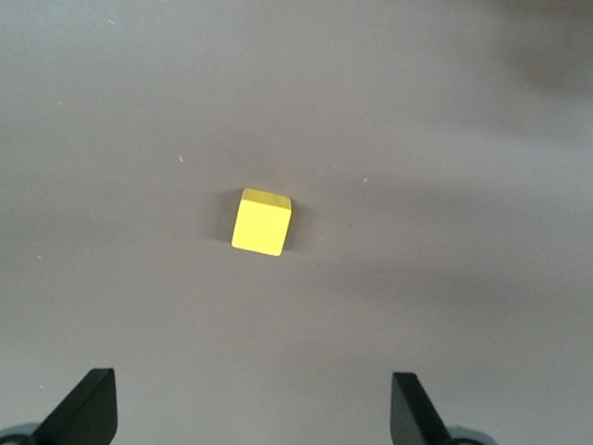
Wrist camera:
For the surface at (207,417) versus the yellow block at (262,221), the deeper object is the surface at (207,417).
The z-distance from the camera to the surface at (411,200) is 0.498 m.
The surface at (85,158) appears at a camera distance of 0.474 m.
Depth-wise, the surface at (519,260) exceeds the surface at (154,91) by 0.070 m.
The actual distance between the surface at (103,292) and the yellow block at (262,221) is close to 0.211 m.
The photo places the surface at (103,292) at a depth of 0.523 m.
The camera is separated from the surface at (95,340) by 0.543 m.
